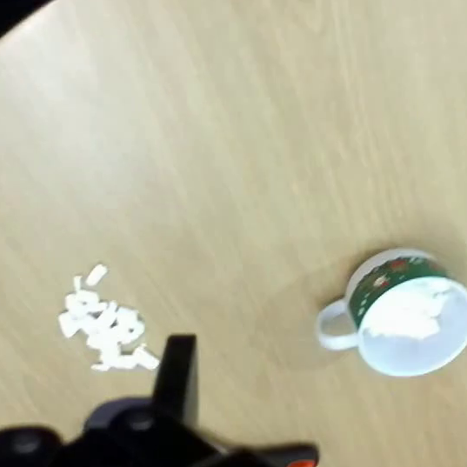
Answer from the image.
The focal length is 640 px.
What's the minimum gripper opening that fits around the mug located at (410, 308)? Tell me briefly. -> 130 mm
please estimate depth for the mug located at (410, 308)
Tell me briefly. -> About 656 mm.
